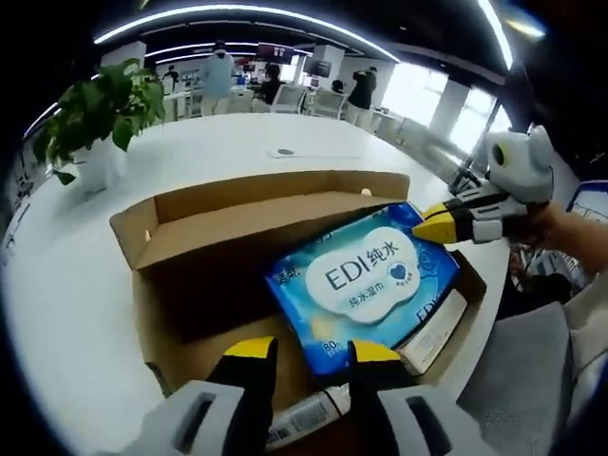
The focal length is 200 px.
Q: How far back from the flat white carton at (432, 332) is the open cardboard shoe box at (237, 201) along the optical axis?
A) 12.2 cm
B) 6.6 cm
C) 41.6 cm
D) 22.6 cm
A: A
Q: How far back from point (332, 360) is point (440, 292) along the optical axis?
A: 2.9 cm
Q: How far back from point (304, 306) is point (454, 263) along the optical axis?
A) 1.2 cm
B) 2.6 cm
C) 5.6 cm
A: B
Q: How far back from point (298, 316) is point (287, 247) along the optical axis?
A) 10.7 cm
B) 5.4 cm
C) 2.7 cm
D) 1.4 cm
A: C
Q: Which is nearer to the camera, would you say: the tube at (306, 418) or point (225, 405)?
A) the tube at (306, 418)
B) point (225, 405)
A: B
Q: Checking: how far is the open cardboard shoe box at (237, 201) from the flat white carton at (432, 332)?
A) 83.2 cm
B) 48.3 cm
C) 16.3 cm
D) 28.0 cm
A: D
